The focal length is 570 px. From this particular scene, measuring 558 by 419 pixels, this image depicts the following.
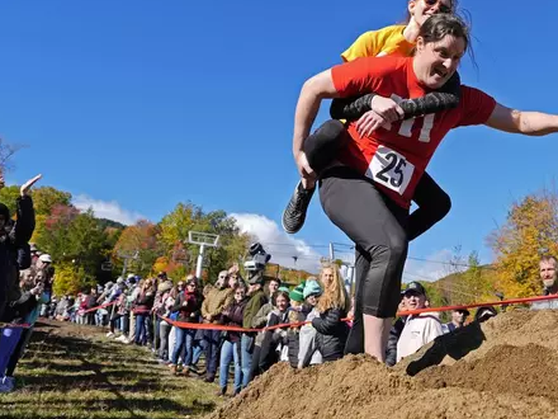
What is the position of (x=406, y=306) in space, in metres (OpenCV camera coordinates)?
(1.63, 1.24, 7.22)

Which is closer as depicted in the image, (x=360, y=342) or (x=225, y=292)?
(x=360, y=342)

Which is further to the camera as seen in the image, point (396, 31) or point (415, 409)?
point (396, 31)

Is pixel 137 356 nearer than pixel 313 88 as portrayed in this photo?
No

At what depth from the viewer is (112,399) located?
7.30 meters

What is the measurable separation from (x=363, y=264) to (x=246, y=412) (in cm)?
101

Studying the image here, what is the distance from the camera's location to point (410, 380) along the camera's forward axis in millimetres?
2087

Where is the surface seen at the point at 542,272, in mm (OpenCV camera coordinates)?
(2604, 620, 5532)

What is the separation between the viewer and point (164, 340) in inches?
550

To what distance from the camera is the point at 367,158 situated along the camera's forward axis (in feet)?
8.90

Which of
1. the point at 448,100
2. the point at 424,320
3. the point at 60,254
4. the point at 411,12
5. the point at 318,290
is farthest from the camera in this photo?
the point at 60,254

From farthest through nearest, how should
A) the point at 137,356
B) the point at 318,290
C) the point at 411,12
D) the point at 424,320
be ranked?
the point at 137,356
the point at 318,290
the point at 424,320
the point at 411,12

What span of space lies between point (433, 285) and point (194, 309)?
2038 inches

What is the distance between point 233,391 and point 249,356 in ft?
2.03

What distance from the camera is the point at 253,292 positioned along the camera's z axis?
10.2 m

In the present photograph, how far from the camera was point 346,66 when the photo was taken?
2657 millimetres

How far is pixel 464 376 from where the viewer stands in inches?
90.3

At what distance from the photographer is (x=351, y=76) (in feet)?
8.64

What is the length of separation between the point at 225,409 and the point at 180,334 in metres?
9.96

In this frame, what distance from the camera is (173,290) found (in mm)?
15056

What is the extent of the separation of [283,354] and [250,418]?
635cm

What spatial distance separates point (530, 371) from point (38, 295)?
7.94 meters

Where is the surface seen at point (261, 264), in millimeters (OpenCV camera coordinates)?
(-314, 1030, 10684)
